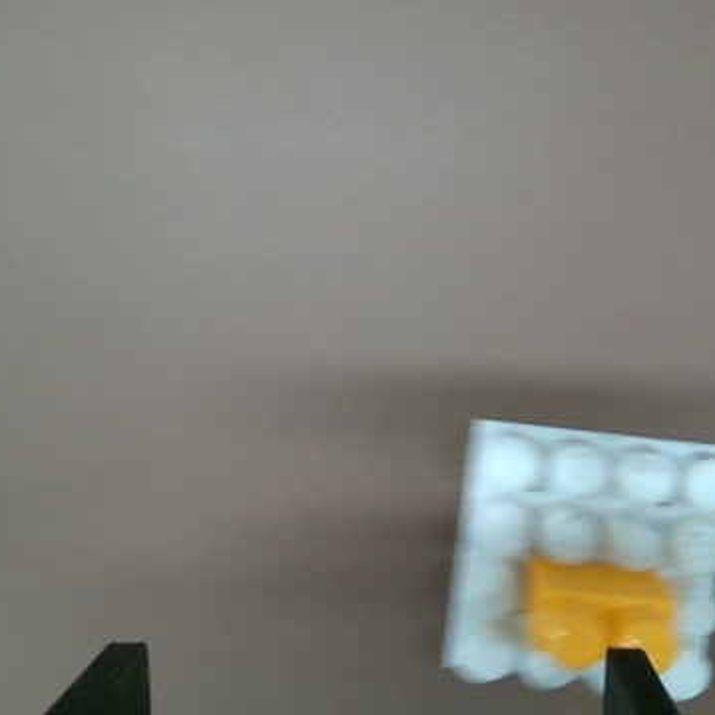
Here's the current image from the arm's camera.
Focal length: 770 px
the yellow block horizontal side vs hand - Right
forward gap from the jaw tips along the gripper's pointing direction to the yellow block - 17.5 cm
